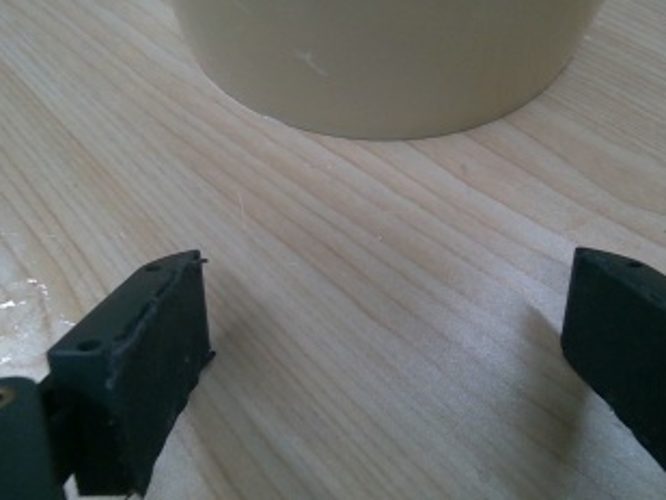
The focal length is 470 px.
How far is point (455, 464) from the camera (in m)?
0.09
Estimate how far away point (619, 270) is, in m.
0.08
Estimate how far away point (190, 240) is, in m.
0.12
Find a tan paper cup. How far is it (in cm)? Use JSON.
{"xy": [371, 61], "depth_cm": 10.6}
